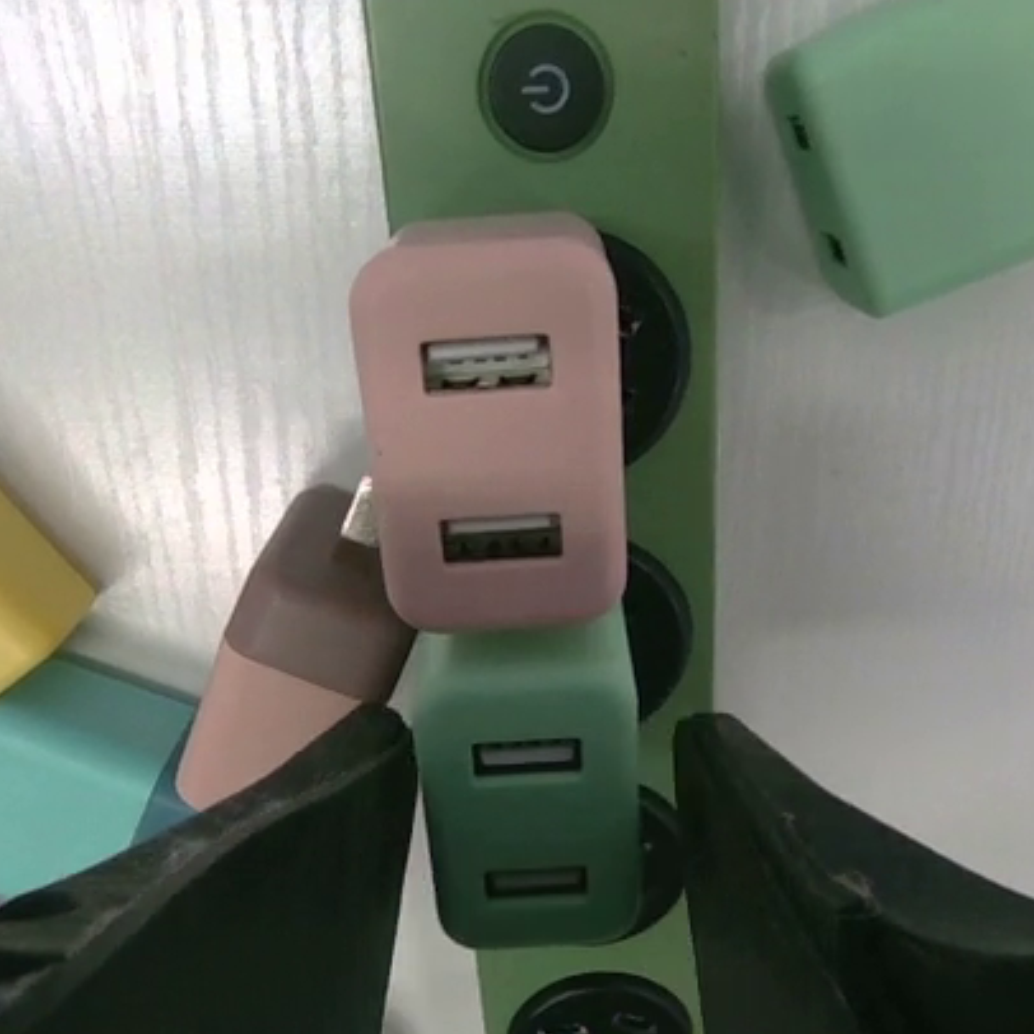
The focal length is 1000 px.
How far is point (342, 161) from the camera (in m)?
0.158
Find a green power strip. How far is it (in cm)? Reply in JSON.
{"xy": [574, 105], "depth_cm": 13.0}
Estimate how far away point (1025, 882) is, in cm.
22.1
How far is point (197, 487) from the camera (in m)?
0.179
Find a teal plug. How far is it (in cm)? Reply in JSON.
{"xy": [523, 711], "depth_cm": 11.1}
